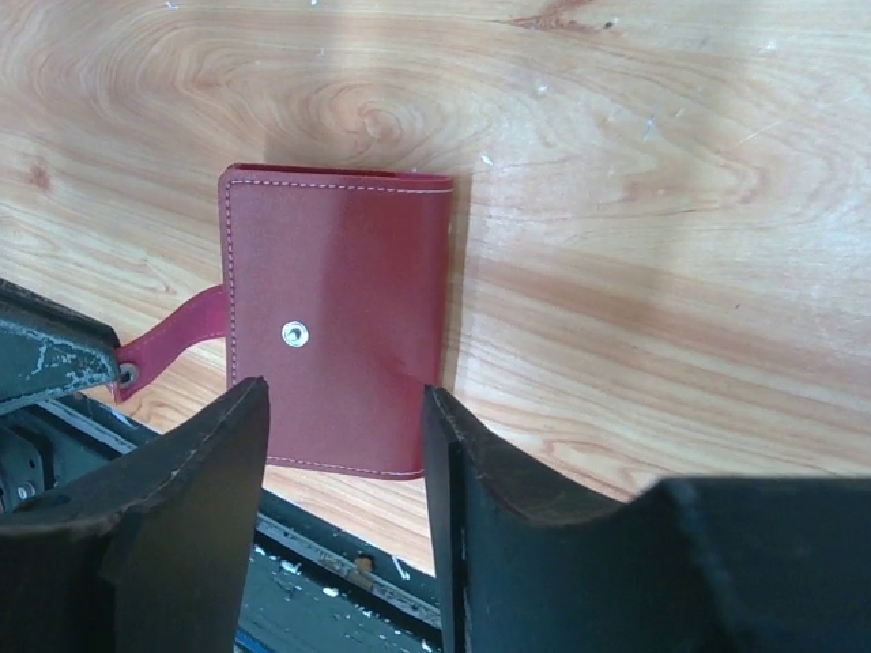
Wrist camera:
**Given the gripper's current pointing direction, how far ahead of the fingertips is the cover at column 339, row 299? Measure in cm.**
4.6 cm

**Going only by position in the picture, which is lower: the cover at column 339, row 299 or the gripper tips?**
the gripper tips

